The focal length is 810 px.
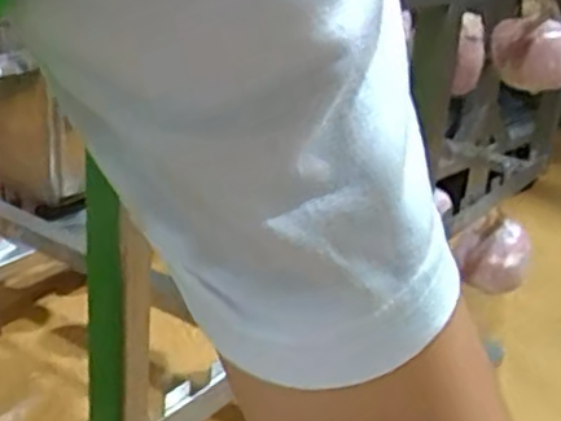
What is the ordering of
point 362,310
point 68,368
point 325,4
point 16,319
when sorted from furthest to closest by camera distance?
point 16,319, point 68,368, point 362,310, point 325,4

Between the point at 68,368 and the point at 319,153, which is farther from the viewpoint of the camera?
the point at 68,368

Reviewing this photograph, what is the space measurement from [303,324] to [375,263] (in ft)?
0.08

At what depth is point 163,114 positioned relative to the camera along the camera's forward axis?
0.20 metres

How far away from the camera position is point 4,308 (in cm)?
200.3

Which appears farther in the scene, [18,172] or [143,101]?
[18,172]

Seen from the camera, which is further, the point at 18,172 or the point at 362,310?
the point at 18,172

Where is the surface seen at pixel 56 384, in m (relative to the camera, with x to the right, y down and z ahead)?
(-0.467, 0.362, 1.716)

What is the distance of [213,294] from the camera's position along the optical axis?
0.22 metres

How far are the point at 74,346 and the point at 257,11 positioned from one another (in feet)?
5.71

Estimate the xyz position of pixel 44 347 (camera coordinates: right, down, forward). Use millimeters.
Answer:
(-526, 306, 1836)

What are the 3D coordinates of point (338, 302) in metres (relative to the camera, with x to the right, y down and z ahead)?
(0.015, 0.024, 0.210)

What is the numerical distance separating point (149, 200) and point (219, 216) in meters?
0.02

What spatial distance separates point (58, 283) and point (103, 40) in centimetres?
194.7

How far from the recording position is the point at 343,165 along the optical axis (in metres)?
0.21

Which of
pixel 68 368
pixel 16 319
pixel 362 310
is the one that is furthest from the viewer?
pixel 16 319

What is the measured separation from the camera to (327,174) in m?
0.21

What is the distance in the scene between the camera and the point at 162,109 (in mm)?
198

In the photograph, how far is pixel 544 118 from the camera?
1.42 meters

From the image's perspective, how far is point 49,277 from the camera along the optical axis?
6.708 ft

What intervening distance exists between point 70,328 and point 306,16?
177.7cm

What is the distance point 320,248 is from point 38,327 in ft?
5.93

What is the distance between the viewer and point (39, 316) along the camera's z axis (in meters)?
1.96
